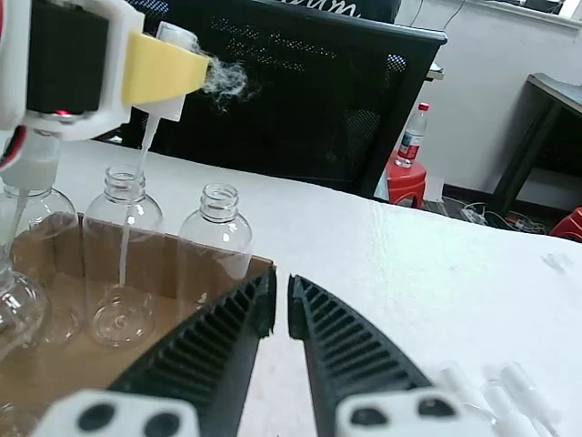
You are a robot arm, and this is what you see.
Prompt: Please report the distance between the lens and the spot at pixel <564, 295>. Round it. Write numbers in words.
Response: Thirty-eight centimetres

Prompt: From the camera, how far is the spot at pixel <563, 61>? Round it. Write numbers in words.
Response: One hundred eighty-four centimetres

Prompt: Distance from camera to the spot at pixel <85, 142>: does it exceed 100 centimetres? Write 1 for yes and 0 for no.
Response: 0

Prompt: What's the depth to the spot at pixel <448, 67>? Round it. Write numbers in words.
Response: One hundred eighty-nine centimetres

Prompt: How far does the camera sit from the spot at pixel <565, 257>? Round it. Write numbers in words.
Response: Forty-four centimetres

